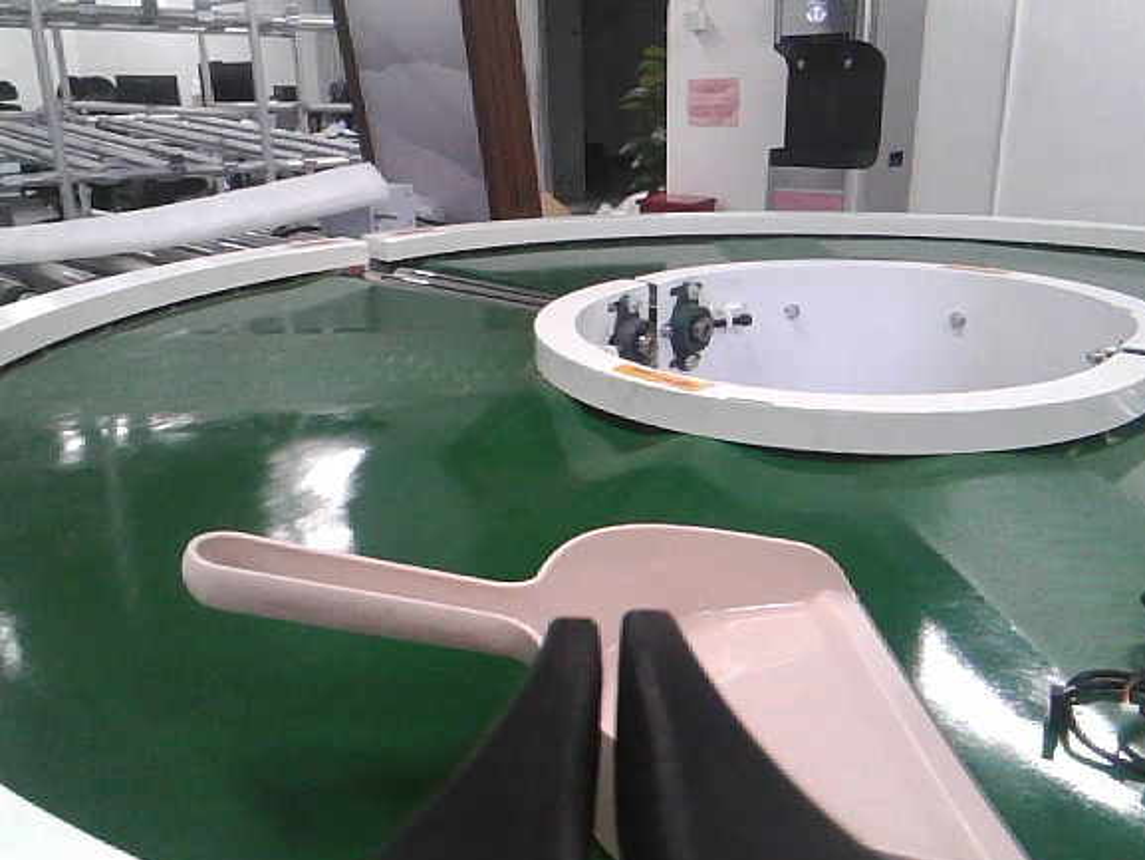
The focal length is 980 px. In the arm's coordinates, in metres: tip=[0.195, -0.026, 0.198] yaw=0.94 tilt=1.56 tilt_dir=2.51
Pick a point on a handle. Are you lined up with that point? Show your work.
Handle: at (249, 574)
Going straight down, the gripper lands at: (609, 678)
Error right in the image ≈ -0.123 m
Error up in the image ≈ 0.195 m
Image right, in the arm's axes = (cos(yaw), sin(yaw)) = (cos(0.94), sin(0.94)) = (0.590, 0.808)
Image up, in the arm's axes = (-sin(yaw), cos(yaw)) = (-0.808, 0.590)
Move = error right × image right + error up × image up = -0.123 × (0.590, 0.808) + 0.195 × (-0.808, 0.590) = (-0.230, 0.016) m
Goal = tip + move = (0.195, -0.026) + (-0.230, 0.016) = (-0.035, -0.010) m
Distance to move = √((-0.230)² + 0.016²) = 0.231 m
Lined up (within 0.02 m)? 0.231 ≥ 0.02, so no
